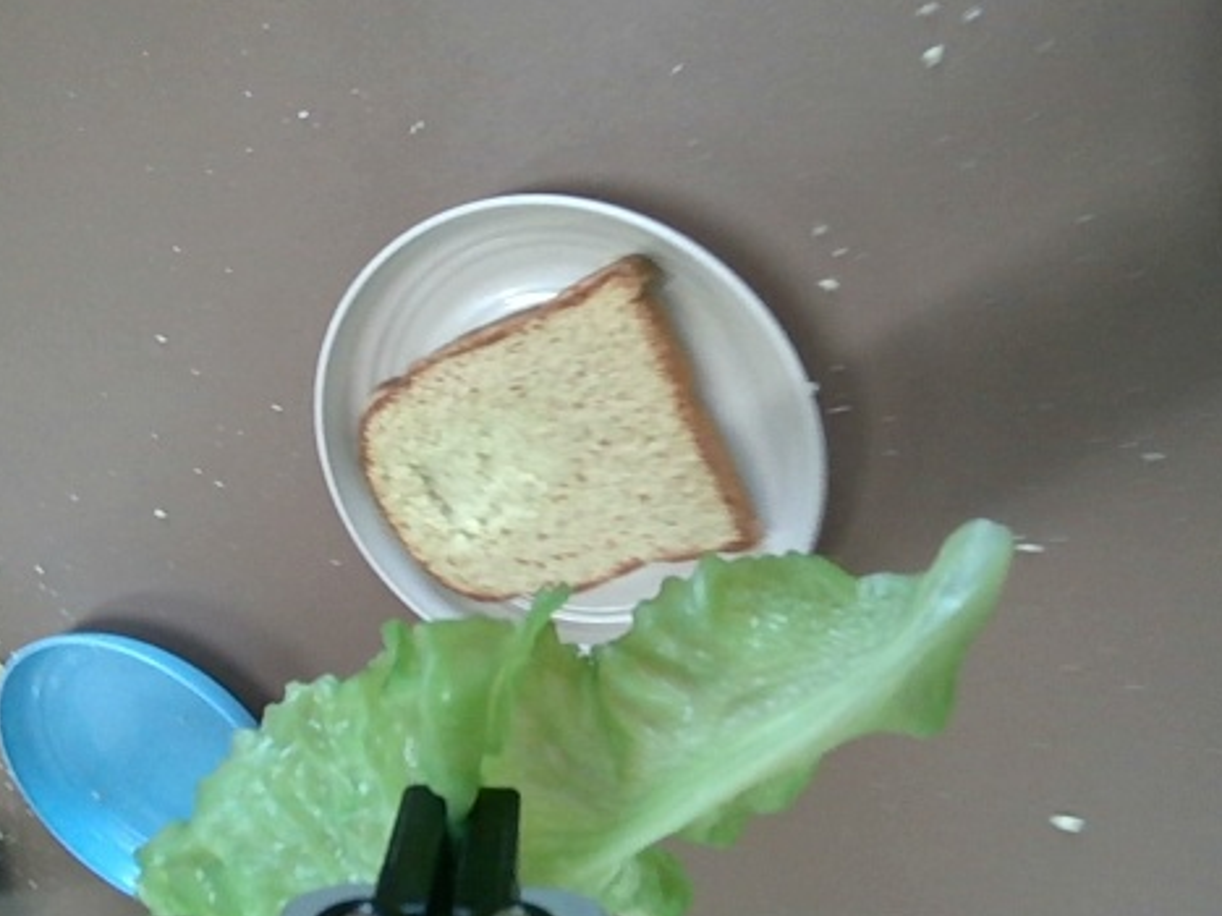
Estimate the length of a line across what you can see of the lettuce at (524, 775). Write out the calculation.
Physical span ≈ 13.8 cm
Endpoints: (139, 853), (953, 689)
Span in the image = √((953 - 139)² + (853 - 689)²) = 830 px
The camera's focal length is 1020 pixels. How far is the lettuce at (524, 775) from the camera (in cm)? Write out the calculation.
Depth = focal length × physical span / span in the image = 1020 × 13.8 / 830 = 17.0 cm
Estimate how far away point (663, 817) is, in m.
0.16
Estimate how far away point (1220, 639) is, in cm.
35.0
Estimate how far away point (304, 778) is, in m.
0.17
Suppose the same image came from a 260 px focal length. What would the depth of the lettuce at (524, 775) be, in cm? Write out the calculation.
Depth = focal length × physical span / span in the image = 260 × 13.8 / 830 = 4.3 cm
